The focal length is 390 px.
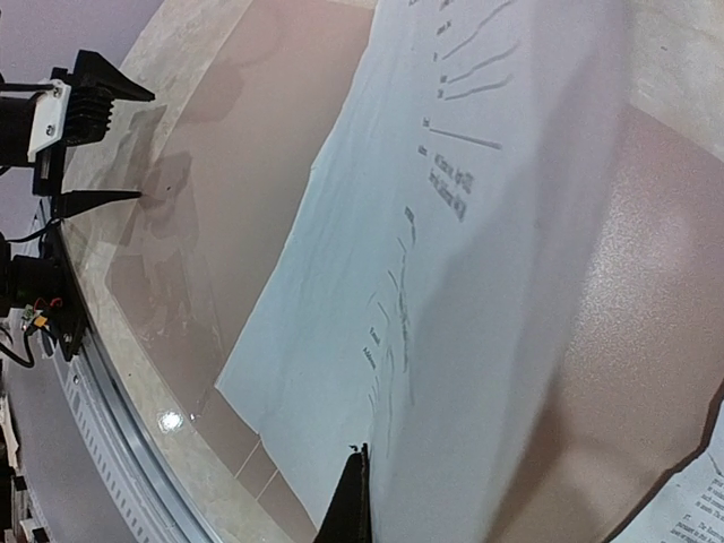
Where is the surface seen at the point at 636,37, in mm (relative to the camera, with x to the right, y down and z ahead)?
(147, -125, 145)

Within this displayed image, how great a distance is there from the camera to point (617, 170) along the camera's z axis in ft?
0.49

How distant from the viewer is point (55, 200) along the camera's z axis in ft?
0.79

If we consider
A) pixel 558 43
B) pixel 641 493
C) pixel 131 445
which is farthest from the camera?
pixel 131 445

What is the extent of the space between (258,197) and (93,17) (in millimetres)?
435

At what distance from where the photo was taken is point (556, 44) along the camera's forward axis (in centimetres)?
15.1

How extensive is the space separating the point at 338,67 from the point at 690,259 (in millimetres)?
225

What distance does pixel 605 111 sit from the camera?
5.82 inches

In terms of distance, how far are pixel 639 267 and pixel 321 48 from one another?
0.762 feet

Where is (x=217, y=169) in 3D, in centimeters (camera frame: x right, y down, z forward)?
(-10.6, -7.3, 26.0)

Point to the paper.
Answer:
(475,259)

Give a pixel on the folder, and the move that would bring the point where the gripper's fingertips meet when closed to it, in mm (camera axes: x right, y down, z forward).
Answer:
[260,146], offset (-70, -135, 150)

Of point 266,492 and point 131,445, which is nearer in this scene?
point 266,492

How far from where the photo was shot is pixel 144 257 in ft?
0.95

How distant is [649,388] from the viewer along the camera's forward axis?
0.431ft

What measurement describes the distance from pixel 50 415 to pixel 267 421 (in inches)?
16.29

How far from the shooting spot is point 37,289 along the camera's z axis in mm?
325

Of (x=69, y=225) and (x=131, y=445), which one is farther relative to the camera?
(x=69, y=225)

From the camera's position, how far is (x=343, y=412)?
180mm
